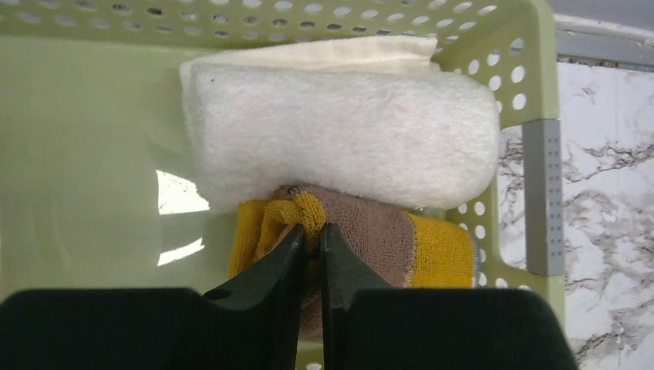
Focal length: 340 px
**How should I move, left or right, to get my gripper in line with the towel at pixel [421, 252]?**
Right.

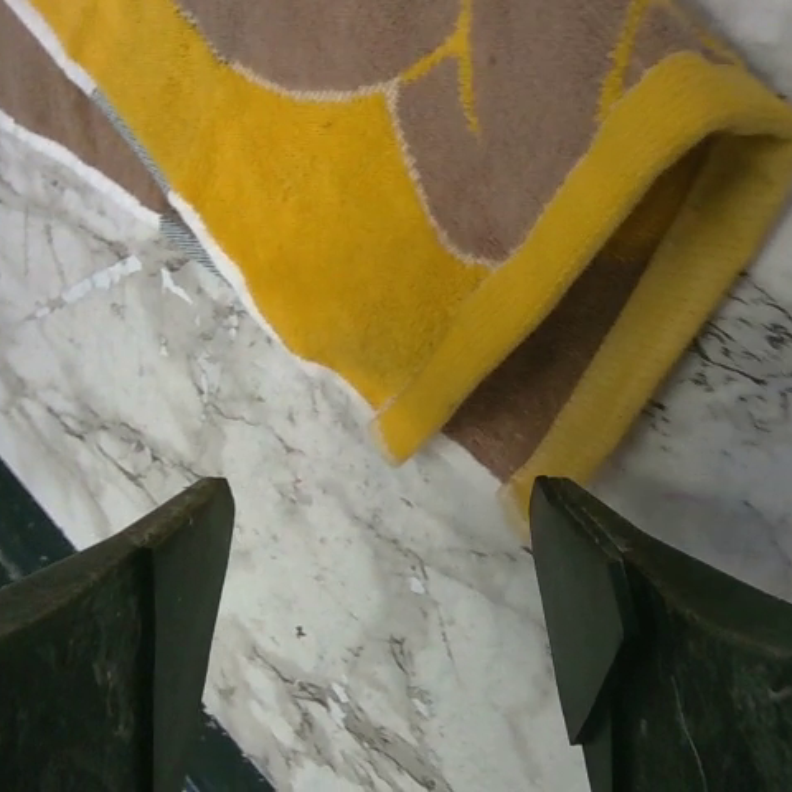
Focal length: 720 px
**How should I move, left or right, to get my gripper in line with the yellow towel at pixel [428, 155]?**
Right.

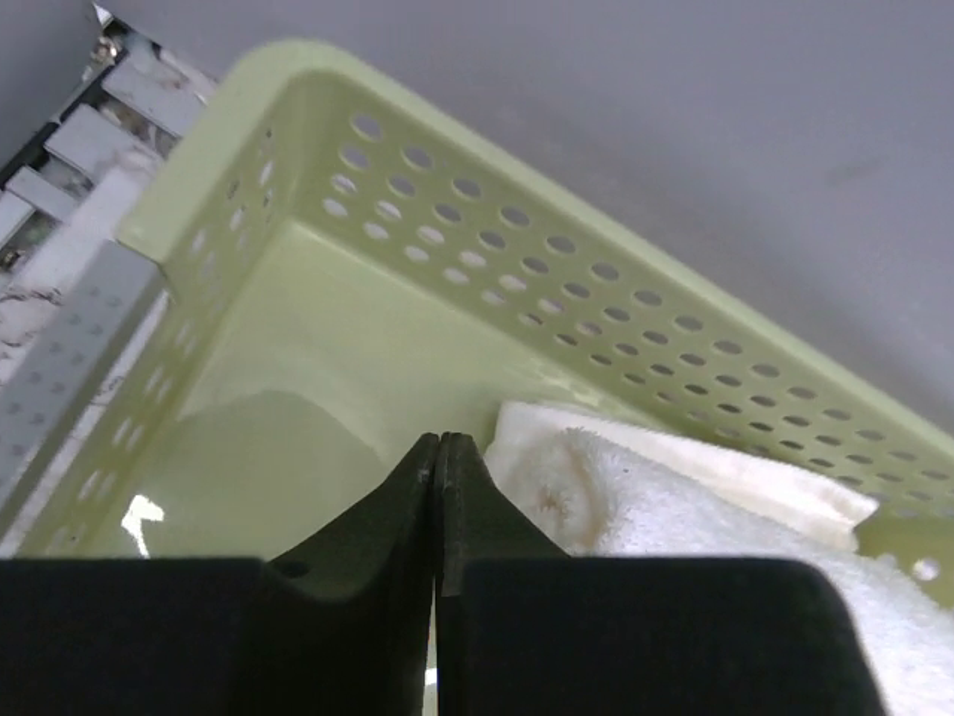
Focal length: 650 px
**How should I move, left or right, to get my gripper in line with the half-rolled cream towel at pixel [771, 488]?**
Right.

